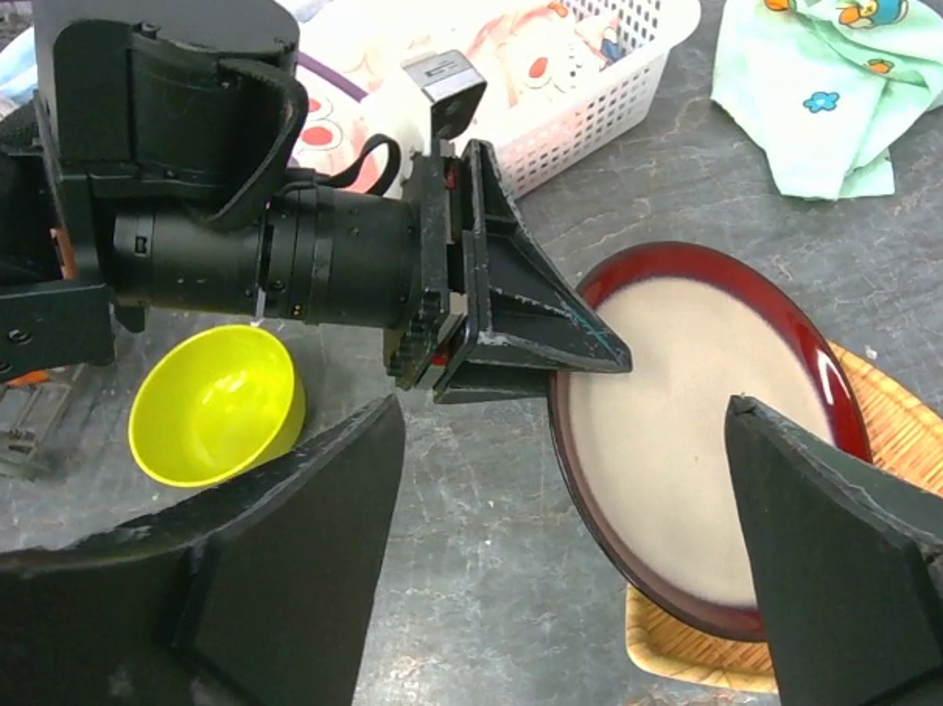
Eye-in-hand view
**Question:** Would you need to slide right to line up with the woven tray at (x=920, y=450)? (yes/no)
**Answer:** Yes.

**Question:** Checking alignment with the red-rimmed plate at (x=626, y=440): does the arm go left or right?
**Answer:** Going by the photo, right.

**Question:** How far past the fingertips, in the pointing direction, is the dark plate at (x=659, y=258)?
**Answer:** The dark plate at (x=659, y=258): 168 millimetres.

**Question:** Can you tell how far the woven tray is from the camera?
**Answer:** 390 millimetres from the camera.

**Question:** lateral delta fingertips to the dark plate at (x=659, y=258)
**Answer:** Around 47 millimetres right.

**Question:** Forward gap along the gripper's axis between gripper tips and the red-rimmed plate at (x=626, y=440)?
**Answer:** About 77 millimetres along the axis.

